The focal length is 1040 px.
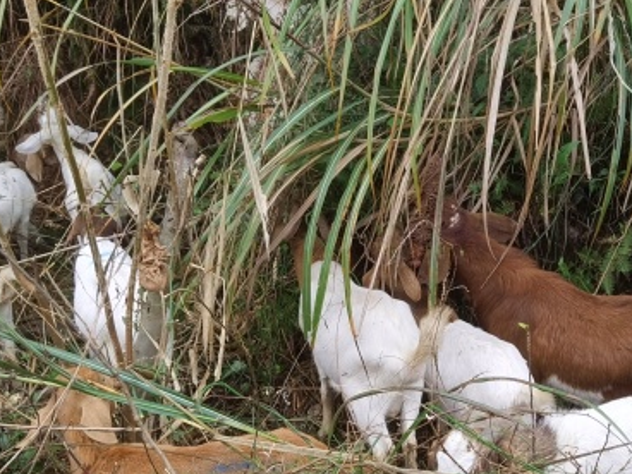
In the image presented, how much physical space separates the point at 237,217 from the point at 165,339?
433 mm

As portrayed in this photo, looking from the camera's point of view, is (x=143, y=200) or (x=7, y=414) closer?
(x=143, y=200)

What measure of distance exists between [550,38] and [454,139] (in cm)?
54

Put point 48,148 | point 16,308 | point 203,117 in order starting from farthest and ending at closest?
point 48,148, point 16,308, point 203,117

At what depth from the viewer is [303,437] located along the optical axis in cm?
284

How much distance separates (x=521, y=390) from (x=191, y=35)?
214 cm

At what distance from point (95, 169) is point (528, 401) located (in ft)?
6.59

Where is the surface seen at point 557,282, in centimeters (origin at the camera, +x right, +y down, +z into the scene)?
(71, 13, 304)

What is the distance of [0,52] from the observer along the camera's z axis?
15.8ft

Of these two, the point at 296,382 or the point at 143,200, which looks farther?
the point at 296,382

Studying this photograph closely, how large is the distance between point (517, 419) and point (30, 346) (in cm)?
121

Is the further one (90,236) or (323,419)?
(323,419)

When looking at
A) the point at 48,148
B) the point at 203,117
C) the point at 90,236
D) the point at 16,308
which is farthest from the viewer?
the point at 48,148

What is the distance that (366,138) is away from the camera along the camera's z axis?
9.85 feet

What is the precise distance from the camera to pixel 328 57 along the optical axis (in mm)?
2874

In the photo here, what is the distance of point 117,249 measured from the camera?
10.5 ft

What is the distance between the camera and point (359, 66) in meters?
3.23

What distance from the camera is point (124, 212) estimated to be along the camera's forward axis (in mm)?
3649

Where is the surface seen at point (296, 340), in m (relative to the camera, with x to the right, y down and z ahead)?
(-0.06, 0.34, 3.41)

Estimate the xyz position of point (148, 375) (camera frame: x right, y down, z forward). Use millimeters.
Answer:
(-498, 415, 3155)

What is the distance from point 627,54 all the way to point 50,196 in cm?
252

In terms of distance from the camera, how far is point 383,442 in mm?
2958

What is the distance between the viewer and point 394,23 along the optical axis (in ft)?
9.31
